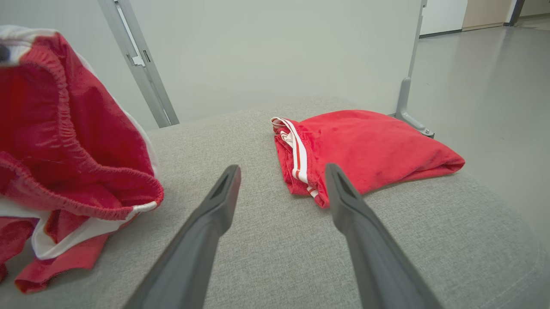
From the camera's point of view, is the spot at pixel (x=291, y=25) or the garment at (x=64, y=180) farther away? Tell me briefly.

The spot at pixel (x=291, y=25), by depth.

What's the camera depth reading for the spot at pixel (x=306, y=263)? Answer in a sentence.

I'd say 18.8 centimetres.

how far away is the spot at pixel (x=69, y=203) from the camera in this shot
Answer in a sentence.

It's about 15.5 centimetres away.

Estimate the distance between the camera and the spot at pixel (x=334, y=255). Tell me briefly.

19.1 centimetres.

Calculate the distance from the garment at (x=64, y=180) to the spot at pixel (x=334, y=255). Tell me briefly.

Close to 23.6 centimetres.

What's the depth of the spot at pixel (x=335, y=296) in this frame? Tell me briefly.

Looks like 16.9 centimetres.

